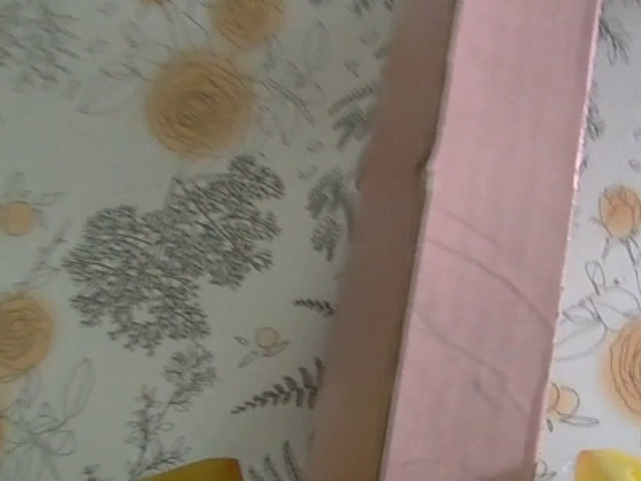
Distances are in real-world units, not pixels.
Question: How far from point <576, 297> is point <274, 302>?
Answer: Roughly 4.3 inches

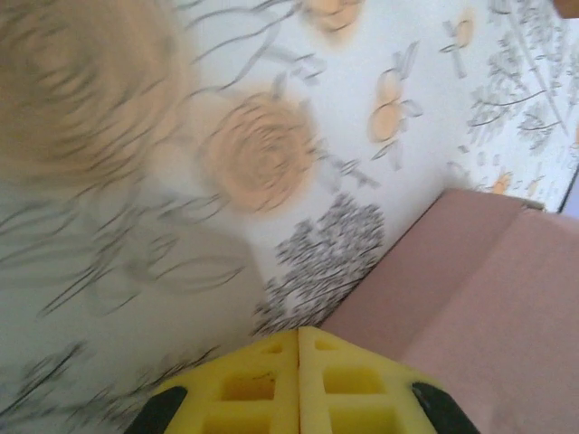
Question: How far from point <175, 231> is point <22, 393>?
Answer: Roughly 1.6 inches

